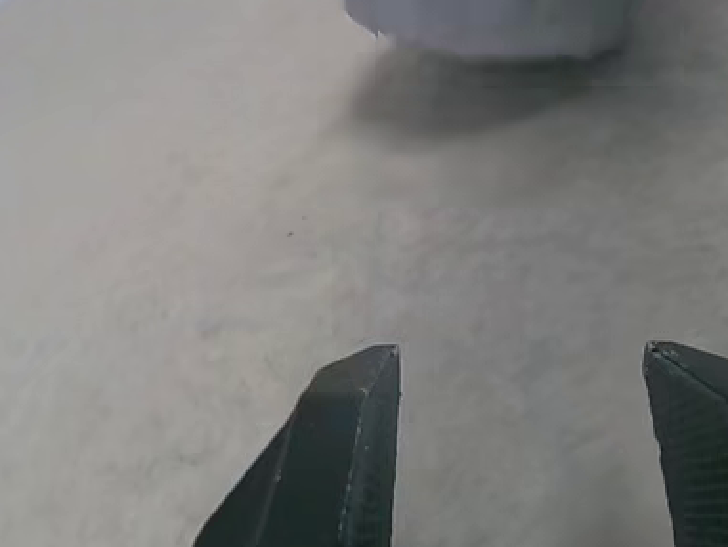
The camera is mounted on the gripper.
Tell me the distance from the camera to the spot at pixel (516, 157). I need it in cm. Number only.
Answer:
21.7
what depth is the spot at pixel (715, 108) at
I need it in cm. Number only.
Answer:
20.1
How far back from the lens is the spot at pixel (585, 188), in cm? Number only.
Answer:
19.7
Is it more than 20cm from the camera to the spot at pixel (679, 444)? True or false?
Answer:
False
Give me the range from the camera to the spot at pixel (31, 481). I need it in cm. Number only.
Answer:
19.6
